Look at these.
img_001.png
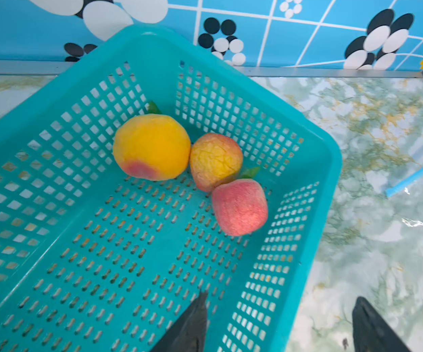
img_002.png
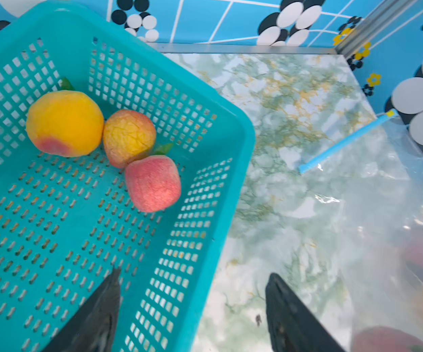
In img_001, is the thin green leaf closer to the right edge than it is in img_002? yes
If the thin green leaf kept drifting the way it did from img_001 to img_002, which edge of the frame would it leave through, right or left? left
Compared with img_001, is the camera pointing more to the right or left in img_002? right
